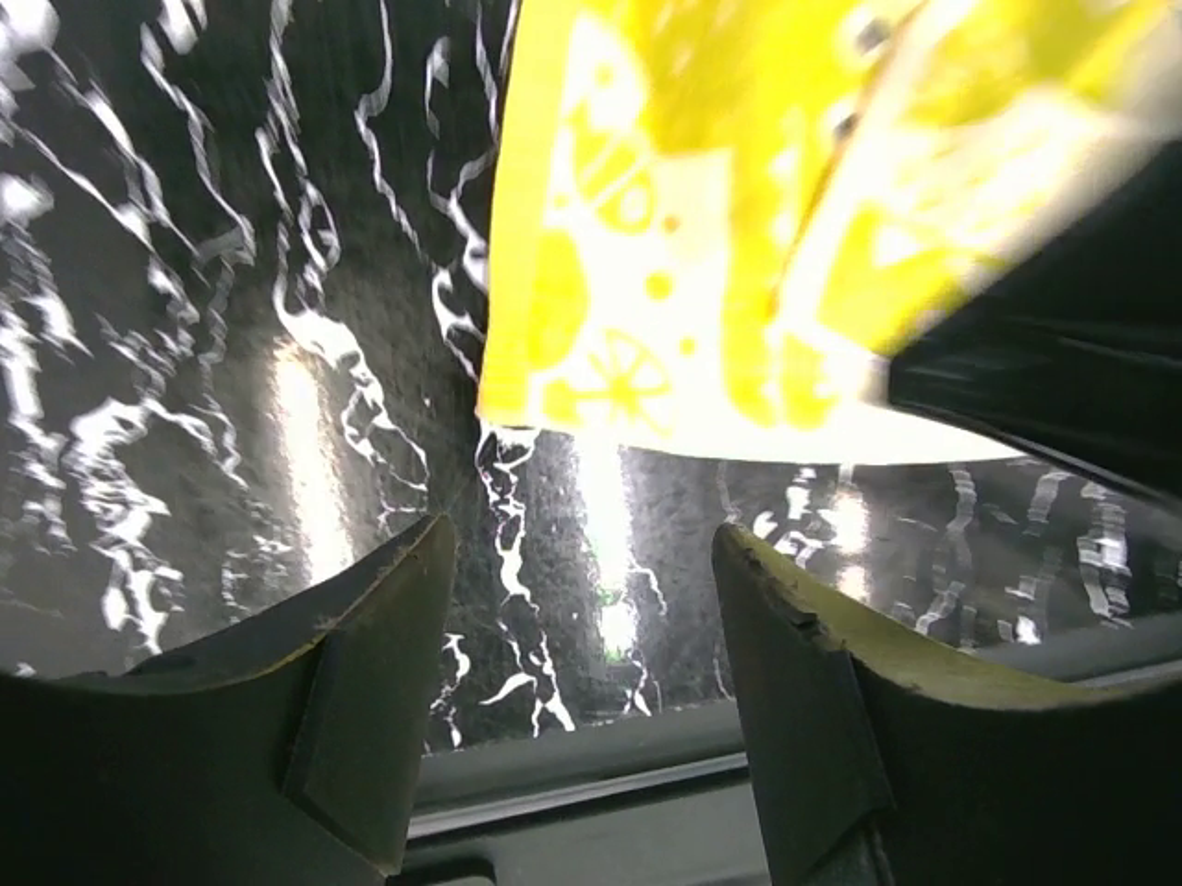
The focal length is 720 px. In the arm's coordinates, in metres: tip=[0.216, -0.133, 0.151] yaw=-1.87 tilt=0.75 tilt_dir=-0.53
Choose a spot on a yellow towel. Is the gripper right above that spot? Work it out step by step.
Yellow towel: pixel (752, 189)
Spot straight below the gripper: (515, 451)
Gap right in the image ≈ 0.090 m
Gap up in the image ≈ 0.102 m
Image right, in the arm's axes = (cos(yaw), sin(yaw)) = (cos(-1.87), sin(-1.87)) = (-0.295, -0.956)
Image up, in the arm's axes = (-sin(yaw), cos(yaw)) = (0.956, -0.295)
Move = gap right × image right + gap up × image up = 0.090 × (-0.295, -0.956) + 0.102 × (0.956, -0.295) = (0.071, -0.116) m
New position = tip + move = (0.216, -0.133) + (0.071, -0.116) = (0.287, -0.249) m
Length of the move = √(0.071² + (-0.116)²) = 0.136 m
Lined up (within 0.02 m)? 0.136 ≥ 0.02, so no
